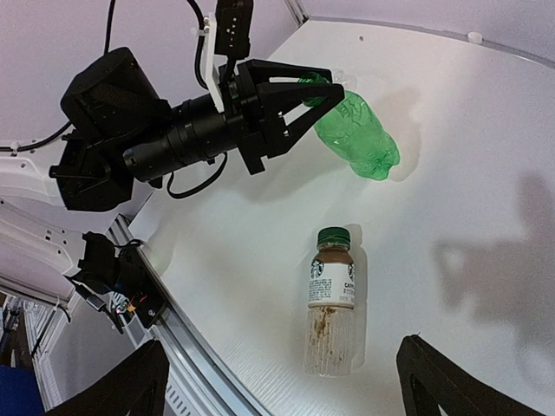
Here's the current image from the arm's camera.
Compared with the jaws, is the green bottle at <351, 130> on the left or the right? Right.
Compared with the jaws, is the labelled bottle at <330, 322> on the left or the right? Right.
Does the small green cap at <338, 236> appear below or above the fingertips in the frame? Above.
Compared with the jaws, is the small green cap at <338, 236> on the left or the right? Right.
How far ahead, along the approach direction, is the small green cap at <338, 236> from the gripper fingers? About 0.234m.
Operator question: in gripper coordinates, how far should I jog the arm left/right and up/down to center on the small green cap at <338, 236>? 0.070m to the right / 0.088m down.
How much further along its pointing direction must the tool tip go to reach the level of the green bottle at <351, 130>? About 0.221m.
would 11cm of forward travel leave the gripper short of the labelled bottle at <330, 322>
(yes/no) Yes.
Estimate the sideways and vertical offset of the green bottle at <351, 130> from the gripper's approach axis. 0.071m to the right / 0.039m up.
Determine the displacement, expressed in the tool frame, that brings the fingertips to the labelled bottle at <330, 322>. 0.054m to the right / 0.145m down / 0.151m forward.
